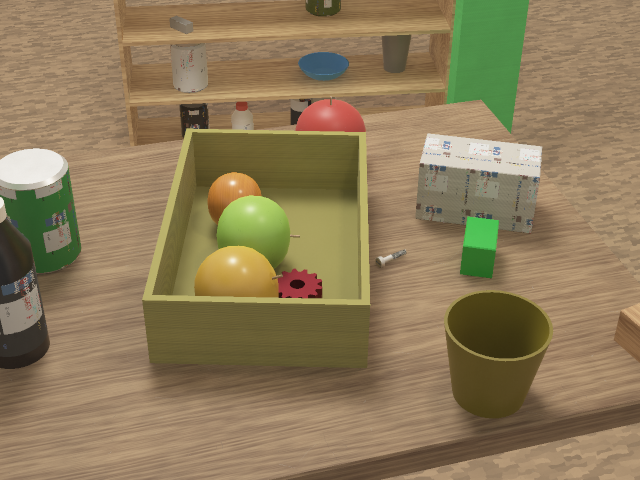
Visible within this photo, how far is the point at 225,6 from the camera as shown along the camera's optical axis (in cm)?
256.0

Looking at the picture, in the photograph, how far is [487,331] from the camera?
914mm

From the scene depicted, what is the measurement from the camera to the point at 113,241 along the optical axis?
1.088 m

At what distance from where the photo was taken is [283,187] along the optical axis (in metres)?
1.168

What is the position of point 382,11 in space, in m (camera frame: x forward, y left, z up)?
(2.544, -0.156, 0.572)

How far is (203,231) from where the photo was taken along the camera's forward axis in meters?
1.099

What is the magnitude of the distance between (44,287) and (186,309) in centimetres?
20.4

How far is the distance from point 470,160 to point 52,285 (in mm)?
455

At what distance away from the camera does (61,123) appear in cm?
273.7

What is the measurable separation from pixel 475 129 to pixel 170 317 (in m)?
0.548

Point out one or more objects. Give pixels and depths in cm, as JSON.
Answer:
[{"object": "box", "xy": [478, 181], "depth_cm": 108.1}, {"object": "cup", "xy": [495, 337], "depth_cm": 91.6}]

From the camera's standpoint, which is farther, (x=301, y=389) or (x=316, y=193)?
(x=316, y=193)

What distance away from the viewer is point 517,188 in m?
1.076

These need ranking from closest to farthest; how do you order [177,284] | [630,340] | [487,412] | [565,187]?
[487,412], [630,340], [177,284], [565,187]

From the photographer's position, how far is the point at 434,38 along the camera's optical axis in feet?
8.679

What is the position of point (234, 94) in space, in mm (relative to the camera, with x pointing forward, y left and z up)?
(2521, 212, 361)

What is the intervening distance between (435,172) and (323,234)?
0.137 m

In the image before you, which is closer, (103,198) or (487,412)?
(487,412)
